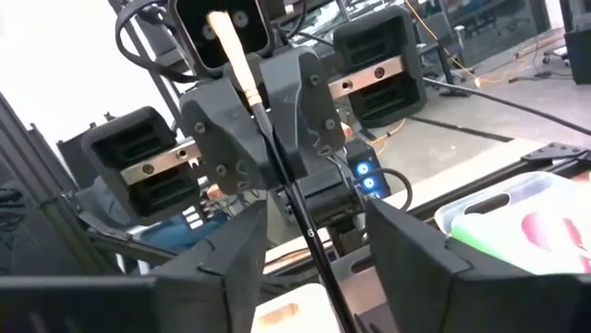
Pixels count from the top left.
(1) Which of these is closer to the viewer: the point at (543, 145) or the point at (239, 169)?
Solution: The point at (239, 169).
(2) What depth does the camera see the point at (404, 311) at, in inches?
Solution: Roughly 3.2 inches.
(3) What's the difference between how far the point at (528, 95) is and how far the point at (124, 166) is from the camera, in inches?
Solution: Roughly 112.0 inches.
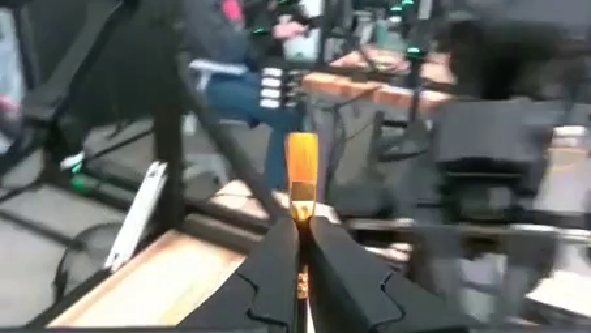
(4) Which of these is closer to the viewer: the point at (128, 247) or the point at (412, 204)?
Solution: The point at (412, 204).
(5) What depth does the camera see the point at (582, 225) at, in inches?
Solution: Roughly 9.4 inches.
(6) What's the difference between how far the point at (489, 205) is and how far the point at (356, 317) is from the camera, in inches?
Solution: Roughly 7.2 inches.
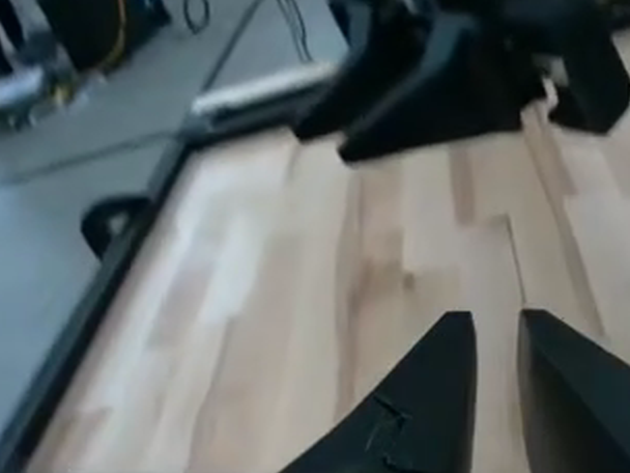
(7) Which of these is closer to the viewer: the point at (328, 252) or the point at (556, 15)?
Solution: The point at (556, 15).
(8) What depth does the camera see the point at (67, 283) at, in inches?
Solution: Roughly 106.0 inches.
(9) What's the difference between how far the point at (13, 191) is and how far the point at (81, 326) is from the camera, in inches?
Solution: Roughly 120.2 inches.
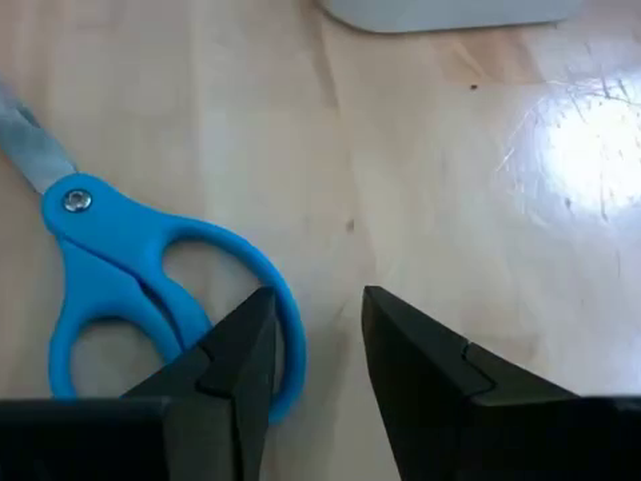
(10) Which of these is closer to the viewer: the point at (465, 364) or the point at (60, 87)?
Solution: The point at (465, 364).
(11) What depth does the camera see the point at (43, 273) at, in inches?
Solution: Roughly 3.9 inches.
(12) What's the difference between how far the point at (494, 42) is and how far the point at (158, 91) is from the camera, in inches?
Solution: Roughly 1.7 inches.
